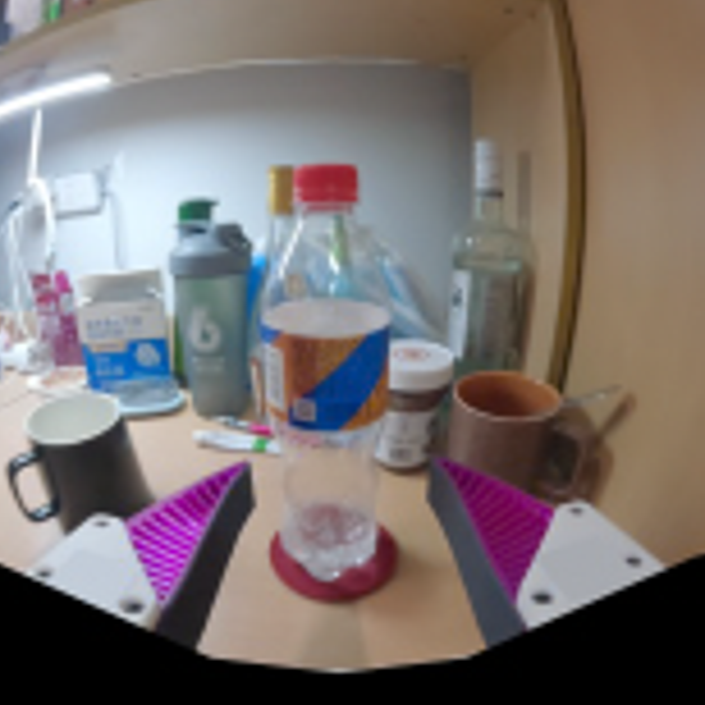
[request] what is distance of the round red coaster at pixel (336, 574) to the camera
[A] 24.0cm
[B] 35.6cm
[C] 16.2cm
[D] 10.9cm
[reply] A
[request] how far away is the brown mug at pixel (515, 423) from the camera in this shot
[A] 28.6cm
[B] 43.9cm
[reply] A
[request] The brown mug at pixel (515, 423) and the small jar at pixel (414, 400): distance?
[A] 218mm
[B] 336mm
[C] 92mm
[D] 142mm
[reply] C
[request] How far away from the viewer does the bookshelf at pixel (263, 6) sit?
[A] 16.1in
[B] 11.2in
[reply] B
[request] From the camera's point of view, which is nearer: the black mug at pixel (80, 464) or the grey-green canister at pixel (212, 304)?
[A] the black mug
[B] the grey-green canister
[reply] A
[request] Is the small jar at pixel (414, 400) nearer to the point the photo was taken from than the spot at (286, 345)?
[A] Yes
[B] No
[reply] B
